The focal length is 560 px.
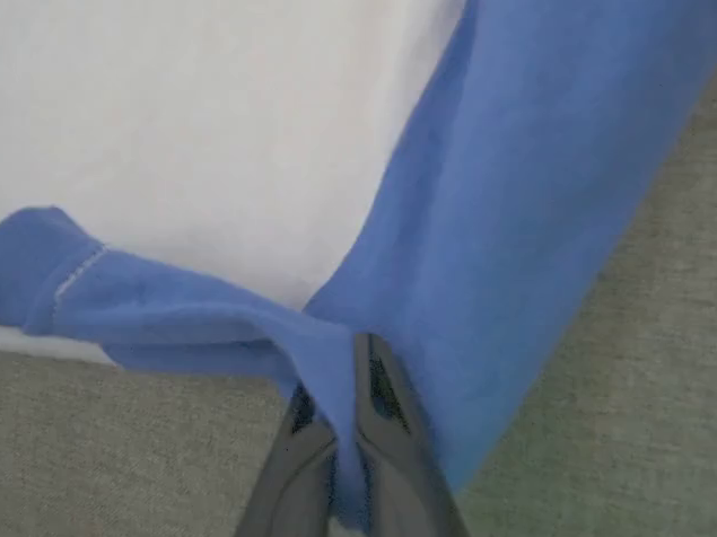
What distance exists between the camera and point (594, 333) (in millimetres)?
111

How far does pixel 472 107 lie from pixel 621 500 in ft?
0.27

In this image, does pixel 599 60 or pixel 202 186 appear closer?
pixel 599 60

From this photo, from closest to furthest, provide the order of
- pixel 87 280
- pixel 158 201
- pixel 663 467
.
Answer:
pixel 663 467 → pixel 87 280 → pixel 158 201

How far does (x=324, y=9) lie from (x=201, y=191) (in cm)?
6.0

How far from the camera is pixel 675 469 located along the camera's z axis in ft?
0.33

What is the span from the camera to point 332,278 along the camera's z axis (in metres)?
0.13

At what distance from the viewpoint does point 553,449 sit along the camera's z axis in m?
0.11

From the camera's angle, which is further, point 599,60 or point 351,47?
point 351,47

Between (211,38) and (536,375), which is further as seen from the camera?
(211,38)

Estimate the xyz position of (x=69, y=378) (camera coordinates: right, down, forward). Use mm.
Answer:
(-84, 32, 159)

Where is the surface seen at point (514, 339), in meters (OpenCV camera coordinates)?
(0.029, 0.013, 0.104)

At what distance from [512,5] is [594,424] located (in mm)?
84

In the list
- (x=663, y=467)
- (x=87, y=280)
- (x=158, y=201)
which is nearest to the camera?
(x=663, y=467)

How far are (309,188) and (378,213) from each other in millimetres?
22

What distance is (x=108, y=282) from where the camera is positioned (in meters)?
0.12

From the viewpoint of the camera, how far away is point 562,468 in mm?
106

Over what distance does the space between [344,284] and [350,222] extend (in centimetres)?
1.7

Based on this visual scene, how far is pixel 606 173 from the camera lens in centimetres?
10.7

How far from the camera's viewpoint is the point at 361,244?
0.409 feet

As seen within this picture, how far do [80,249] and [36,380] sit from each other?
0.182 ft

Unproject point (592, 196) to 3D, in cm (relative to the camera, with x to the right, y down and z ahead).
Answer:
(4.5, -1.4, 10.7)

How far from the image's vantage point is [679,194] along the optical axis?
0.378 feet
